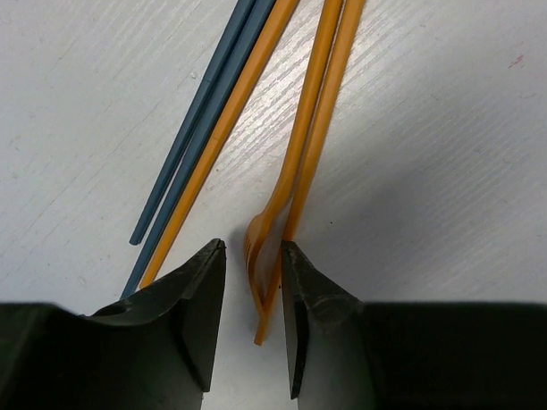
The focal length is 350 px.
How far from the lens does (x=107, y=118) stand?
0.517ft

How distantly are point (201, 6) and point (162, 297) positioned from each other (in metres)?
0.116

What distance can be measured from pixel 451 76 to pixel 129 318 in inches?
5.26

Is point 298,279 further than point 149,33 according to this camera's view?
No

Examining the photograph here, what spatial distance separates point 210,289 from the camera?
0.108m

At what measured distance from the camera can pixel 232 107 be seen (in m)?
0.144

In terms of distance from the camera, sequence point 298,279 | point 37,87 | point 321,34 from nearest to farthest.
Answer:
point 298,279 < point 321,34 < point 37,87

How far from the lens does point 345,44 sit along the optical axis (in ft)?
0.435

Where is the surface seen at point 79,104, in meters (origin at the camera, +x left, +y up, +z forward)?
(0.090, 0.046, 0.158)

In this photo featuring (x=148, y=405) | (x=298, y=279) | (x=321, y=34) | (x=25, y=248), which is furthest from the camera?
(x=25, y=248)

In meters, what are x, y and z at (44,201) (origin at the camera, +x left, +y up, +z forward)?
(0.116, 0.002, 0.173)

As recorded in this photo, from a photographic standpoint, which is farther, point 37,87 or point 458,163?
point 37,87

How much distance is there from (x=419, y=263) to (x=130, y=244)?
5.29 inches

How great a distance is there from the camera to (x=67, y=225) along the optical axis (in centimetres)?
17.4

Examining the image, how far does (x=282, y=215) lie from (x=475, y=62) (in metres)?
0.093

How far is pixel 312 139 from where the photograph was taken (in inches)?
5.62

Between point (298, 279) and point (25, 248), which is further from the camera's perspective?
point (25, 248)

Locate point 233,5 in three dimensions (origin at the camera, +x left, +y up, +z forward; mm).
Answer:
(16, 79, 138)

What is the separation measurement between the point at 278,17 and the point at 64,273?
163 mm

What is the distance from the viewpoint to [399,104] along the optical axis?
136 mm

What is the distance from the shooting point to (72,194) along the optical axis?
0.557 feet

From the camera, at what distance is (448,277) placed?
5.84 inches
